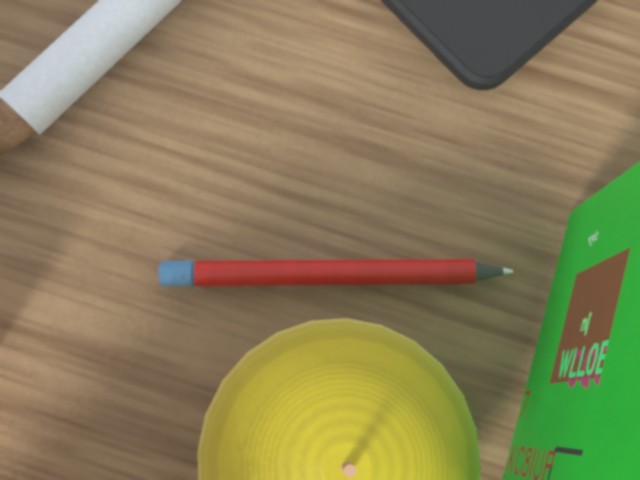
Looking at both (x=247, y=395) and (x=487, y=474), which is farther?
(x=487, y=474)

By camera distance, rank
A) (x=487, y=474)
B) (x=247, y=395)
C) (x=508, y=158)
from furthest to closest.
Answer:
1. (x=508, y=158)
2. (x=487, y=474)
3. (x=247, y=395)

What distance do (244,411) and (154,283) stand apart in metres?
0.07

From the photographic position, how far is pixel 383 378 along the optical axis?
173 millimetres

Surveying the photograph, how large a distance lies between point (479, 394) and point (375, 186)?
0.235 ft

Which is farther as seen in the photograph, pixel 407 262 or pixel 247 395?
pixel 407 262

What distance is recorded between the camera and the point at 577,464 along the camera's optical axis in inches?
6.79

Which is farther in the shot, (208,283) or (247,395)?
(208,283)

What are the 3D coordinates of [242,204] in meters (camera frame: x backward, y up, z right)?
(-0.243, 0.011, -0.024)

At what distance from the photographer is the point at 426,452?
169 millimetres

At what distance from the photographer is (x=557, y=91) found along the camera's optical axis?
0.835 ft

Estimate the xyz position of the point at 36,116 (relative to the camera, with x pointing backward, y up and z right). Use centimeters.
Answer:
(-23.3, 3.7, -8.6)

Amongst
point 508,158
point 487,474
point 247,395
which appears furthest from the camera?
point 508,158

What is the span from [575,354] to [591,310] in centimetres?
1.2

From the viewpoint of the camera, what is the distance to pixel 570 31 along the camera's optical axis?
0.851 feet

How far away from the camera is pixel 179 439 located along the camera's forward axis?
8.92 inches

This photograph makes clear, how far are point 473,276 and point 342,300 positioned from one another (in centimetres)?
4.0

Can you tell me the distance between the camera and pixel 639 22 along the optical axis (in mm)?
261

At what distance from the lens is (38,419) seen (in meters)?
0.23

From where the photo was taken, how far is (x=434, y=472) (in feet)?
0.55

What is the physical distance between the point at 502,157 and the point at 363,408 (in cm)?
11.4

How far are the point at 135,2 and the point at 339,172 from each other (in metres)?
0.08

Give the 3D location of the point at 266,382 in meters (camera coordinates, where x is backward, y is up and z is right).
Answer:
(-0.176, -0.032, -0.012)
